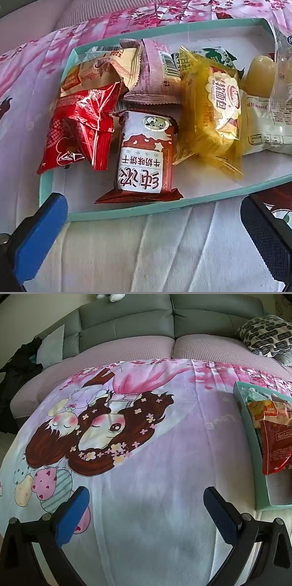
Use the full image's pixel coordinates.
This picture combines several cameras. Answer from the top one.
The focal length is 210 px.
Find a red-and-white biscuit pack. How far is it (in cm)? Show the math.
Pixel: (143, 156)
Opposite edges: (136, 110), (139, 202)
Span in the image = √((139 − 136)² + (202 − 110)²) = 92 px
Actual span ≈ 7.0 cm
Distance = focal length × actual span ÷ span in the image = 210 × 7.0 ÷ 92 = 16.0 cm
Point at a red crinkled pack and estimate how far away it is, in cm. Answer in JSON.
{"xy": [81, 128], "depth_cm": 13.3}
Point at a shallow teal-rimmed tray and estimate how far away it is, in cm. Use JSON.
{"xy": [149, 209], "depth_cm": 14.5}
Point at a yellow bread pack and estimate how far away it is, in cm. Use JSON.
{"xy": [212, 111], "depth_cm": 14.6}
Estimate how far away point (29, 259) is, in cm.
6.1
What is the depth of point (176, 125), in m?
0.171
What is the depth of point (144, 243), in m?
0.145
